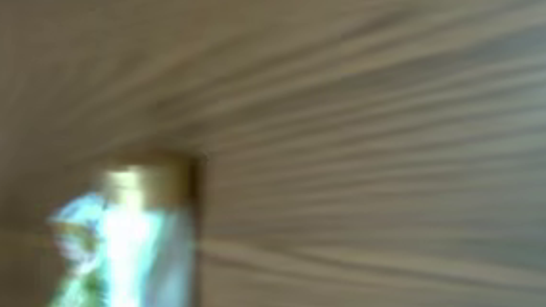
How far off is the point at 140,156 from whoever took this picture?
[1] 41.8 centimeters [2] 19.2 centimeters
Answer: [1]
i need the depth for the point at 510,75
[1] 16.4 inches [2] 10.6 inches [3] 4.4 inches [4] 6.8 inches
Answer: [2]
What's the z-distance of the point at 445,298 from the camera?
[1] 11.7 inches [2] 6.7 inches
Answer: [1]
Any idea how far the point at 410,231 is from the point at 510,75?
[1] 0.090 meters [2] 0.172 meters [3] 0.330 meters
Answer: [1]
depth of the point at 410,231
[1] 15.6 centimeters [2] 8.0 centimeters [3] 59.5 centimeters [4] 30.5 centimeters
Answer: [4]
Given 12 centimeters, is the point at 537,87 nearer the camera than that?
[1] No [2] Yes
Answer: [1]
